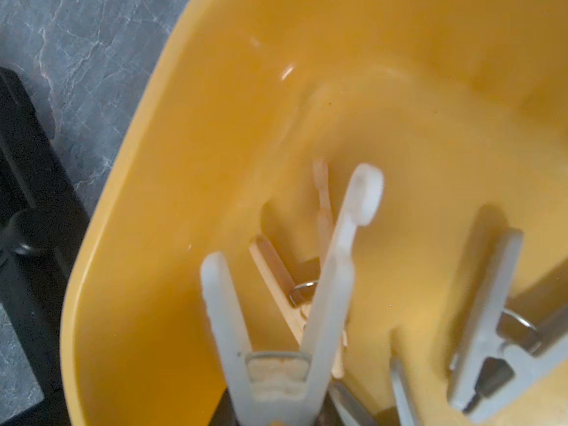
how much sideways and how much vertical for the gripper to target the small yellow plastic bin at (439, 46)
Right by 1.8 inches; up by 3.4 inches
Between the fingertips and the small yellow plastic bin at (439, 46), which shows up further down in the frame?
The fingertips
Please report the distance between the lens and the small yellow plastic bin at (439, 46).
3.9 inches
